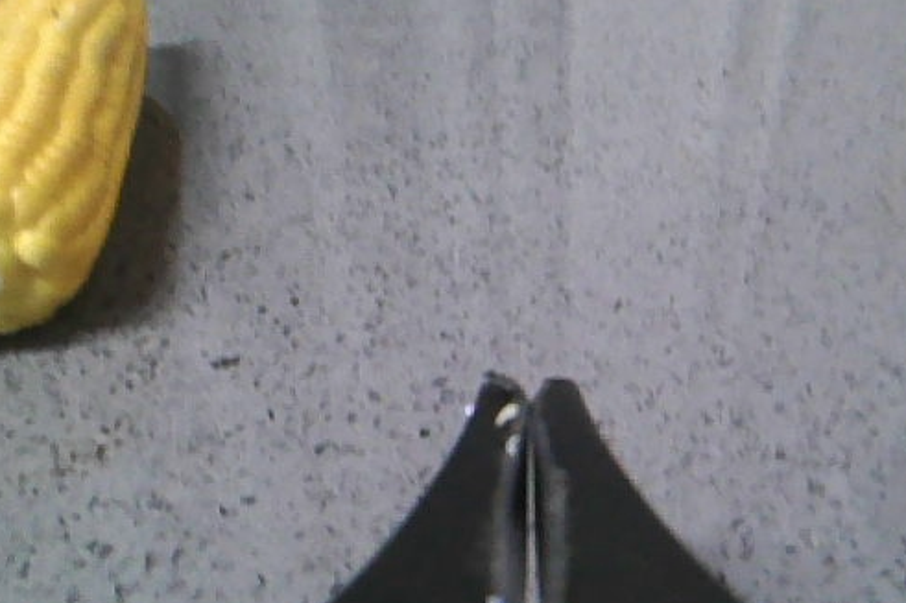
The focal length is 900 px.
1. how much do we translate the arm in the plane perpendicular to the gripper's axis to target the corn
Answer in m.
Left 0.115 m / up 0.021 m.
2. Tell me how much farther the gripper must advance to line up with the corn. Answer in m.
0.114 m.
